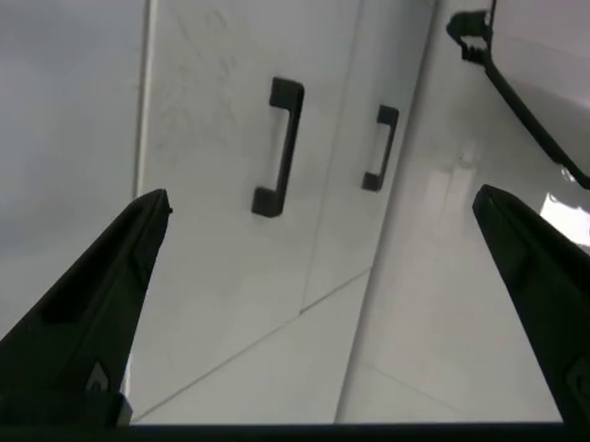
Between the spot at pixel (x=434, y=340) and the spot at pixel (x=173, y=177), the lens is nearest to the spot at pixel (x=173, y=177).
In this image, the depth of the spot at pixel (x=460, y=341) is roughly 24.2 in.
Relative to the camera, the spot at pixel (x=64, y=149) sits at a depth of 6.3 in.
The camera sees the spot at pixel (x=427, y=328) at a depth of 25.4 in.
The spot at pixel (x=155, y=172) has a depth from the camera of 7.8 in.
